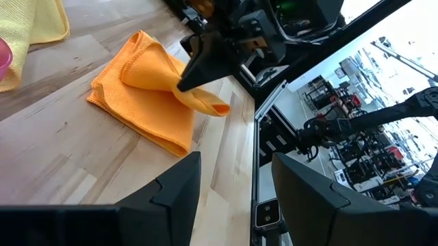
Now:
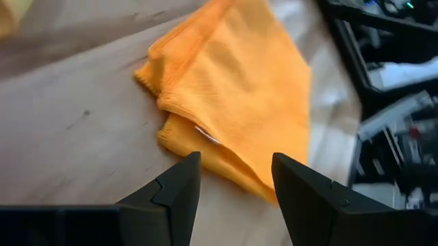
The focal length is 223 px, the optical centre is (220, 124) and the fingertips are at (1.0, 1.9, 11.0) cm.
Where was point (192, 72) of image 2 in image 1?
[120, 92]
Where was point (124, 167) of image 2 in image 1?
[96, 148]
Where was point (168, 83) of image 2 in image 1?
[109, 99]
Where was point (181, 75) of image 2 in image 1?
[114, 95]
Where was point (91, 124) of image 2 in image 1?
[70, 128]
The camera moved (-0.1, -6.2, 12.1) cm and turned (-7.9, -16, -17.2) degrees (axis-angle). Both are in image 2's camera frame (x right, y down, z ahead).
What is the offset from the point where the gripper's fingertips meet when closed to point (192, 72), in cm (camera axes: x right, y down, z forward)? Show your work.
Same point in image 1: (120, 92)
Lens distortion: small
Without the rotation = (120, 92) rotated by (7.9, 16, 17.2) degrees = (203, 45)
Disparity in y = 45 - 72 = -27 px
Pixels from centre = 45 - 124 = -79 px
Depth = (focal length * move down - pixels from centre * move ahead) / disparity = (223 * (-6.2) - (-79) * 12.1) / (-27) = (-1382.6 - (-955.9)) / (-27) = -426.7 / (-27) = 15.8 cm
Right of the camera = (x - centre x) * depth / focal length = (192 - 220) * 15.8 / 223 = -2.0 cm
Down from the camera = (y - centre y) * depth / focal length = (72 - 124) * 15.8 / 223 = -3.7 cm
Offset = (right, down, depth) - fingertips = (-2.0, -3.7, 15.8) - (1.0, 1.9, 11.0) = (-3.0, -5.6, 4.8) cm
Is that point where the fingertips would close? no
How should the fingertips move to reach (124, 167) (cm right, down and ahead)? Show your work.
Same point in image 1: (96, 148)
Lens distortion: small
Without the rotation = (96, 148) rotated by (7.9, 16, 17.2) degrees = (170, 91)
Disparity in y = 91 - 167 = -76 px
Pixels from centre = 91 - 124 = -33 px
Depth = (focal length * move down - pixels from centre * move ahead) / disparity = (223 * (-6.2) - (-33) * 12.1) / (-76) = (-1382.6 - (-399.3)) / (-76) = -983.3 / (-76) = 12.9 cm
Right of the camera = (x - centre x) * depth / focal length = (124 - 220) * 12.9 / 223 = -5.6 cm
Down from the camera = (y - centre y) * depth / focal length = (167 - 124) * 12.9 / 223 = 2.5 cm
Offset = (right, down, depth) - fingertips = (-5.6, 2.5, 12.9) - (1.0, 1.9, 11.0) = (-6.6, 0.6, 1.9) cm
Is that point where the fingertips would close? no
